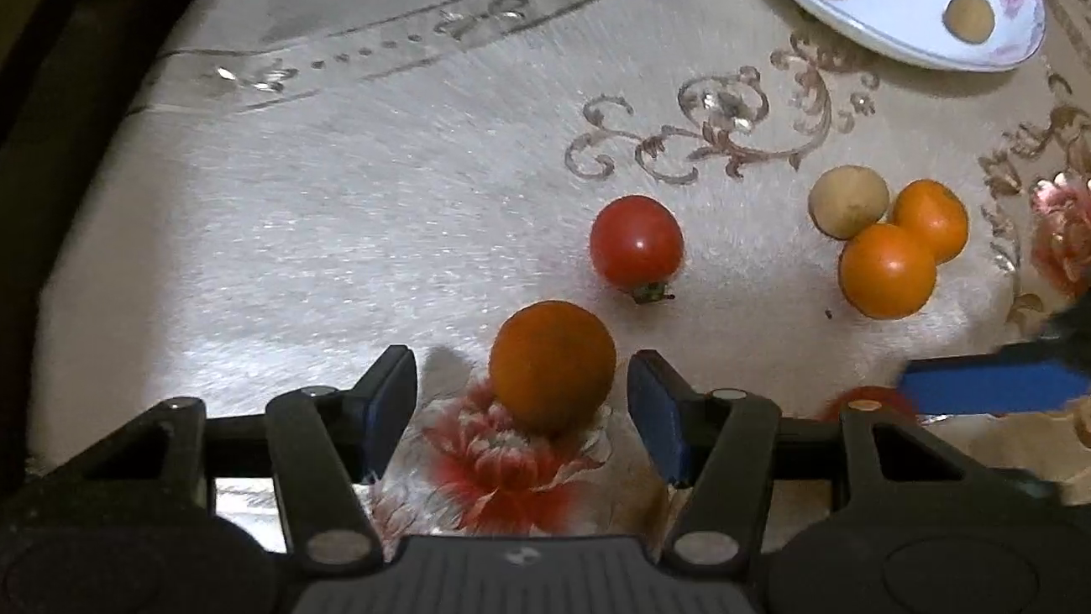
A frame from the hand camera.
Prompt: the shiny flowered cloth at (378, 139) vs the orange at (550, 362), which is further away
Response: the shiny flowered cloth

